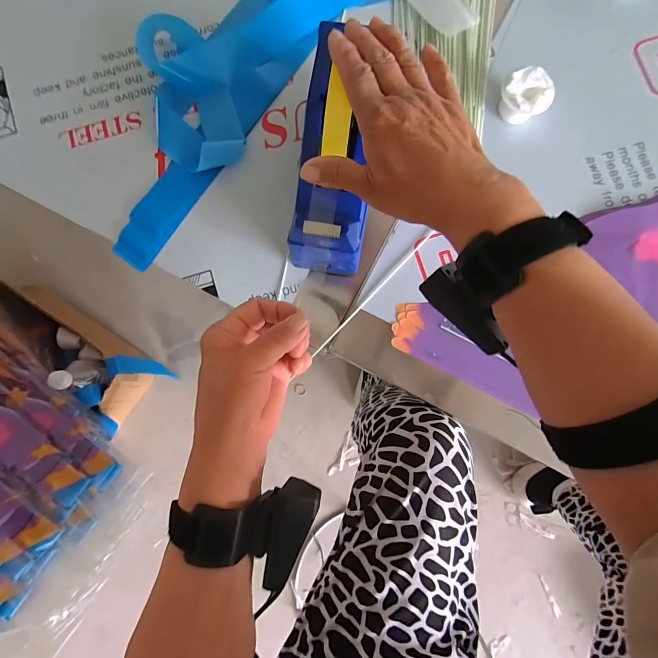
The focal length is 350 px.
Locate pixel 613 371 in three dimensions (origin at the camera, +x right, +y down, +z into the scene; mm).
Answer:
(131, 20, 161)

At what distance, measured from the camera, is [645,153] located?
1.293ft

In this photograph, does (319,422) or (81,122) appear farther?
(319,422)

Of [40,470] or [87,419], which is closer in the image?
[40,470]

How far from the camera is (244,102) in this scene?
0.407m

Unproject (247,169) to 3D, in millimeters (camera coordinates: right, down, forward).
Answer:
(-92, -180, 403)

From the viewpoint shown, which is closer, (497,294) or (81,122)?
(497,294)

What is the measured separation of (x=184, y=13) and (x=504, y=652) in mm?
1233

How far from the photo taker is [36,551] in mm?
495

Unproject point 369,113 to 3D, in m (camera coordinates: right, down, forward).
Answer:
(0.027, -0.141, 0.232)

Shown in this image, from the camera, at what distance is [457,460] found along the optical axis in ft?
1.092

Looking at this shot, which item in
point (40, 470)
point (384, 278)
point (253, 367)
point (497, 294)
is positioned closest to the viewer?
point (497, 294)

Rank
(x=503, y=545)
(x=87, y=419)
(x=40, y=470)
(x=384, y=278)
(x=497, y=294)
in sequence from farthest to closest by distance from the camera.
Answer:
(x=503, y=545) > (x=87, y=419) > (x=40, y=470) > (x=384, y=278) > (x=497, y=294)

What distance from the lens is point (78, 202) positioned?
0.398m

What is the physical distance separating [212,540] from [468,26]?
56.3 centimetres

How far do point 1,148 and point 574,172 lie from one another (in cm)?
65.3

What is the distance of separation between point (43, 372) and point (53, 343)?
17.9 centimetres

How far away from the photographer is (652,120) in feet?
1.319

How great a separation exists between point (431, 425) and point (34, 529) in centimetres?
56.8

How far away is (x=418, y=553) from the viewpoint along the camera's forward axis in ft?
1.001

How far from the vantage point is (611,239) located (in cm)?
37.4

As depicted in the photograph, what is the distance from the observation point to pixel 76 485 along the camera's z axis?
52.1cm

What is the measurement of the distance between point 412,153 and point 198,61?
1.096 ft
